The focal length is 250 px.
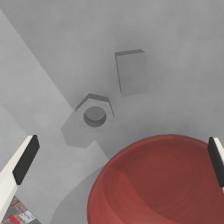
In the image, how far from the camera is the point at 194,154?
0.989 ft

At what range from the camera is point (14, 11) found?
25.5 cm

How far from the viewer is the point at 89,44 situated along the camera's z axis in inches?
10.55

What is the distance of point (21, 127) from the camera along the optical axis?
29.6cm

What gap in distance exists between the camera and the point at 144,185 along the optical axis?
327mm

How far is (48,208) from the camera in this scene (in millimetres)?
335

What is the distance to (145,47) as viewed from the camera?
0.271 metres

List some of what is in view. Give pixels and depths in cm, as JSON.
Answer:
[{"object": "bowl", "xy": [157, 201], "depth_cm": 33.7}, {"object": "nut", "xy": [91, 123], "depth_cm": 28.6}]

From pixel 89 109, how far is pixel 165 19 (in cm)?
13.3

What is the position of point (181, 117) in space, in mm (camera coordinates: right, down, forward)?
(87, 6, 302)

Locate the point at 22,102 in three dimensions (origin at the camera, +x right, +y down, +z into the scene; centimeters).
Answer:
(-9.7, -1.1, 28.7)

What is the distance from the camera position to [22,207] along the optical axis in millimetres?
1363
